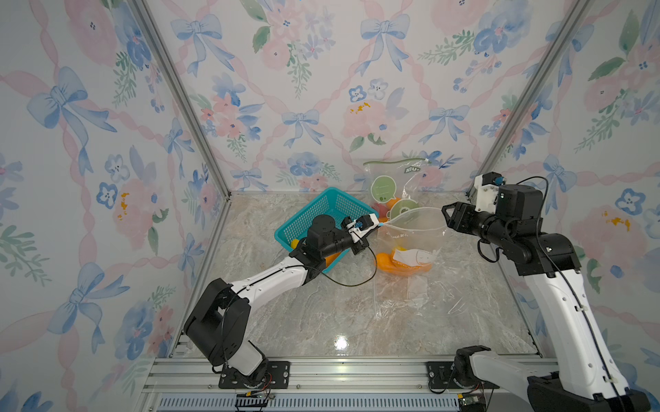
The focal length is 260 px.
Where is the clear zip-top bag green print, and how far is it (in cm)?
(387, 181), 97.5 cm
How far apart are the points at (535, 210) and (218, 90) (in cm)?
98.1
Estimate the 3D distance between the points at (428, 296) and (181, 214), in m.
0.919
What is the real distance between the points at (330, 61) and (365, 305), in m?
0.822
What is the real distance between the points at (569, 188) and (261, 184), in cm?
114.7
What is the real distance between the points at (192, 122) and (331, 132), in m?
0.520
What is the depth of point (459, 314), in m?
0.875
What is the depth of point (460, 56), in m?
0.818
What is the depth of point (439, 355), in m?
0.801
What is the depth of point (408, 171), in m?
0.983
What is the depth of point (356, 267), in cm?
98.5
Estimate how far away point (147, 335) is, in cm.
75.3
